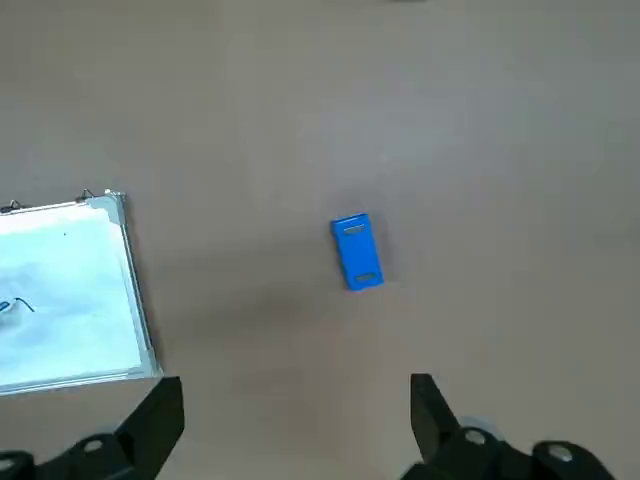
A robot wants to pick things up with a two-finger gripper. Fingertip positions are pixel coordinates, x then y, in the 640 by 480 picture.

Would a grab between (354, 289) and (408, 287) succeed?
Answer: No

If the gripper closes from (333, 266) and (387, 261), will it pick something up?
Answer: Yes

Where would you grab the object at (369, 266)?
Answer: [[334, 256], [381, 244]]

